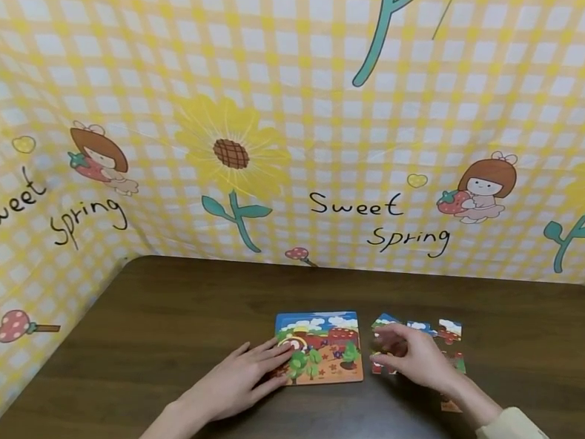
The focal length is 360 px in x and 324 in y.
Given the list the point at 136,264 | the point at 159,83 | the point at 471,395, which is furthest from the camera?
the point at 136,264

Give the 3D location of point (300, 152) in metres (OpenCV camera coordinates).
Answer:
(0.014, -0.109, 0.548)

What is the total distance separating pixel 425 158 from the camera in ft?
1.742

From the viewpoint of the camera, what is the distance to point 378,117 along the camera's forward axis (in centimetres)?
48.9

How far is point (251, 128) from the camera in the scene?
0.541 meters

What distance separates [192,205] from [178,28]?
318 mm

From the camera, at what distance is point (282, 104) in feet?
1.631

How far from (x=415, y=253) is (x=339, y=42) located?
0.446m

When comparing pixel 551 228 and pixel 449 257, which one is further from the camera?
pixel 449 257

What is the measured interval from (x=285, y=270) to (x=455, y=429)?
0.459m

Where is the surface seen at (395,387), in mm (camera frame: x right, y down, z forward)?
(162, 298, 542)

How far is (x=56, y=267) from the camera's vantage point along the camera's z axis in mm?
688

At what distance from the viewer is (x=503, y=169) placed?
52.6cm

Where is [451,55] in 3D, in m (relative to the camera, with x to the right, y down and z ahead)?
(0.193, -0.222, 0.426)

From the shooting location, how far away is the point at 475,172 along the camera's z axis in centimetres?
54.4

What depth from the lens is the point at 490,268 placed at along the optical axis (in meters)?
0.689

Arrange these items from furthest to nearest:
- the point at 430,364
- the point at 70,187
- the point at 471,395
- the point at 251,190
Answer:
the point at 70,187 → the point at 251,190 → the point at 430,364 → the point at 471,395

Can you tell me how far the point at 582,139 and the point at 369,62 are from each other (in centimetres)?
33.6

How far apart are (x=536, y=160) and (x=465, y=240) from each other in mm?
209

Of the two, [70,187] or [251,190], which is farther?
[70,187]

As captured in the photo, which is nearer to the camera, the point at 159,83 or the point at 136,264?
the point at 159,83

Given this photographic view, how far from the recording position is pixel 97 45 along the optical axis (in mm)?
545

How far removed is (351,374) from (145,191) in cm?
48.9
